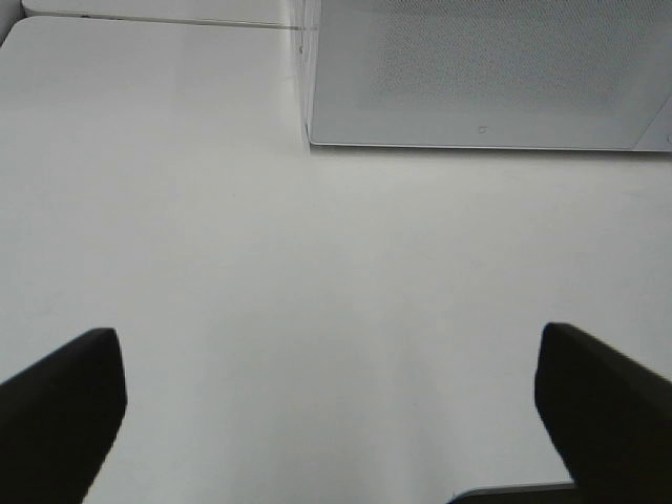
From fingertips to the microwave at (473, 74), what's the distance? In cm, please. Digits only.
Answer: 40.9
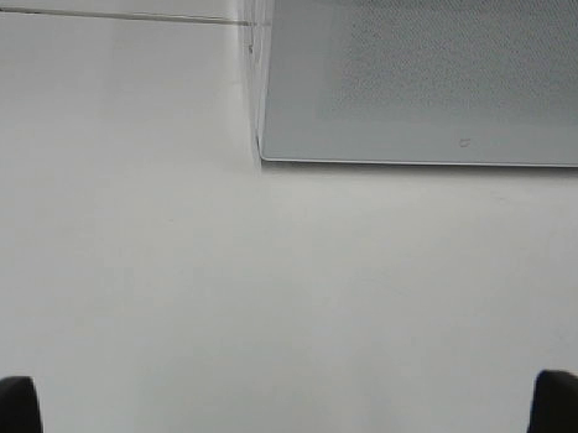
From fingertips to the microwave at (461, 77), what's the distance? In cm, please. Digits only.
Answer: 41.2
